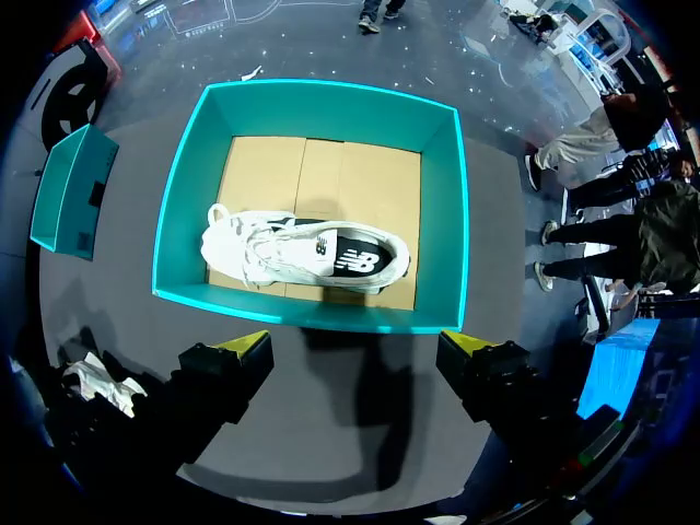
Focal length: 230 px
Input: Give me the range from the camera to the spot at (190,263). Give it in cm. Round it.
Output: 28 cm, roughly.
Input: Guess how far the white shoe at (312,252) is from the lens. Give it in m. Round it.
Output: Around 0.26 m.
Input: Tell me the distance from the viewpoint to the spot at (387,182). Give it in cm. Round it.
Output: That's 39 cm.
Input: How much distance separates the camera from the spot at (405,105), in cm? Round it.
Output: About 28 cm.
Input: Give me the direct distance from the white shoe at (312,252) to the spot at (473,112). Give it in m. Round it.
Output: They're about 1.91 m apart.
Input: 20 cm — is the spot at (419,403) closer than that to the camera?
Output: No
